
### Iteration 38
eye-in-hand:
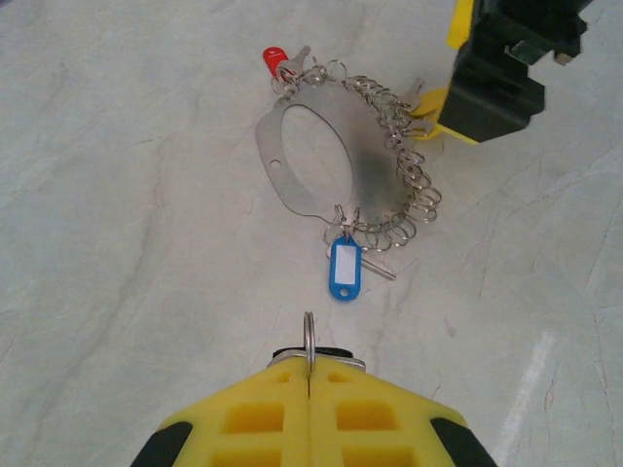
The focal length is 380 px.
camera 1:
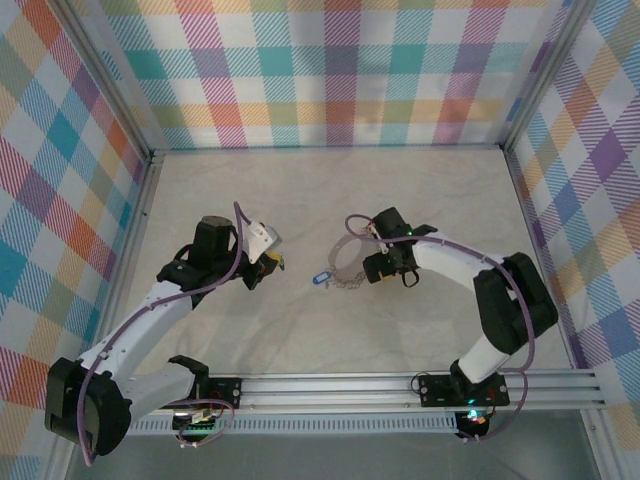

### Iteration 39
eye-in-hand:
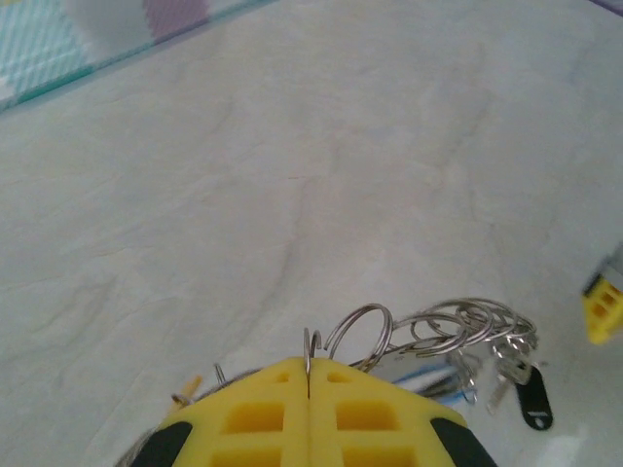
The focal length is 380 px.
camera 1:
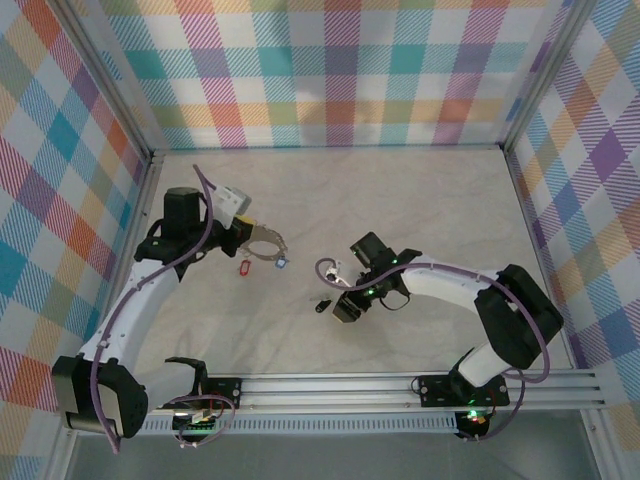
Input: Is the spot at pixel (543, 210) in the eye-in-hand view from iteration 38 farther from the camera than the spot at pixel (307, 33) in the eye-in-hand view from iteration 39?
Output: Nope
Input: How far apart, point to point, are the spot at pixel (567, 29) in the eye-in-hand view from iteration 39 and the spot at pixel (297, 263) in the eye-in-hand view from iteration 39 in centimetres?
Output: 54.9 cm
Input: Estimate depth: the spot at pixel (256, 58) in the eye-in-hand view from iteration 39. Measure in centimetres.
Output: 47.5 cm
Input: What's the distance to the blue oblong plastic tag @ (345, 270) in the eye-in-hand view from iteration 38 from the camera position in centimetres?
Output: 27.1 cm
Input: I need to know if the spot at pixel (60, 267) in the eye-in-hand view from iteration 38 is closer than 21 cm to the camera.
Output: Nope
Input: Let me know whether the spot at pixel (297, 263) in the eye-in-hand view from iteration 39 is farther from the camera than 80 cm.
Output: Nope
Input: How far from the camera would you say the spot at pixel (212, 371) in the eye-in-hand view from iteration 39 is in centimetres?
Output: 29.1 cm
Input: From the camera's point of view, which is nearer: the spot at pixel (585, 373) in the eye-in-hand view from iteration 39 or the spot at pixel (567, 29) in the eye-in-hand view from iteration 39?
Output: The spot at pixel (585, 373) in the eye-in-hand view from iteration 39
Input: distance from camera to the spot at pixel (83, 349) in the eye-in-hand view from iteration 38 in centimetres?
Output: 24.7 cm
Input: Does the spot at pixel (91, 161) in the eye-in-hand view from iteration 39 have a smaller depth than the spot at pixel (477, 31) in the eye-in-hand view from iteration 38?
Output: Nope
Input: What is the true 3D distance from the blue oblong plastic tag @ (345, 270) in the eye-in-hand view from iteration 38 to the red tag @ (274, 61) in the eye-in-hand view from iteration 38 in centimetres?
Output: 22.7 cm
